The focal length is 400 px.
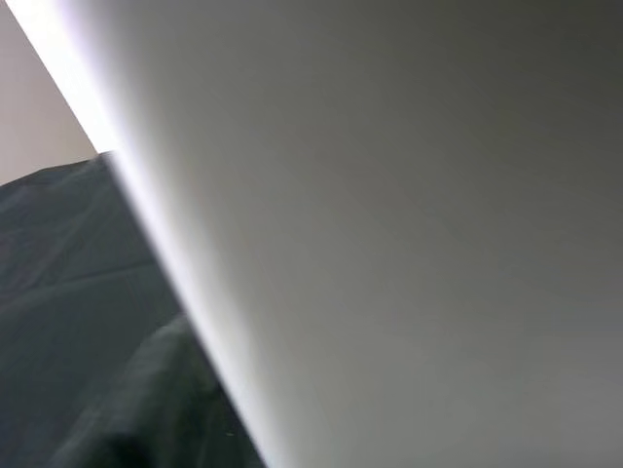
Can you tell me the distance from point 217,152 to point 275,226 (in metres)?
0.017

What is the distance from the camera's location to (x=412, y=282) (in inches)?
2.69

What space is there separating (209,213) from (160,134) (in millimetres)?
17

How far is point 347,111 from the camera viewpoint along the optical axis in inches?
2.46

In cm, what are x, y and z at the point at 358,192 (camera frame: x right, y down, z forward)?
(0.7, -0.7, 6.6)

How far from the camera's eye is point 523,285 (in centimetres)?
6.4

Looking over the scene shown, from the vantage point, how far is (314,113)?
0.063 metres

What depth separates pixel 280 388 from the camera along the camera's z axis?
2.93 inches

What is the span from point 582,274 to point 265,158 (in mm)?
54

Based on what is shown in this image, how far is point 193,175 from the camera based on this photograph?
73 mm

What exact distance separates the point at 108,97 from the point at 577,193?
8.5cm

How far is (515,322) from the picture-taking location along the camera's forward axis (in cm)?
6.6

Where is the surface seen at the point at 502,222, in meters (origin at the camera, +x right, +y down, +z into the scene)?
(0.030, -0.002, 0.062)

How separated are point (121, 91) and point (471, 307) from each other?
0.249ft

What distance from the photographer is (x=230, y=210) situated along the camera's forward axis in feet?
0.239

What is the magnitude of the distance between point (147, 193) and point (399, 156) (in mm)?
49

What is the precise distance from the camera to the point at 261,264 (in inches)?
2.94

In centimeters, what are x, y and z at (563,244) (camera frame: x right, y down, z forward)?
(3.9, 0.2, 6.1)
